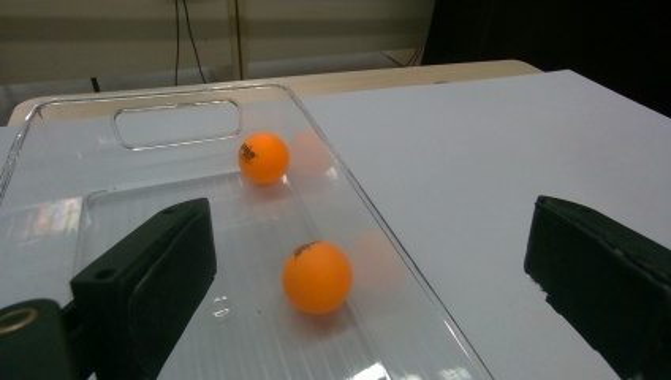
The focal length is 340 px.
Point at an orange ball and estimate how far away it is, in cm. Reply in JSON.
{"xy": [317, 276], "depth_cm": 18.3}
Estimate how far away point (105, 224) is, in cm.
24.1
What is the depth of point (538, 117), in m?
0.448
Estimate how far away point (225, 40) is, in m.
1.379
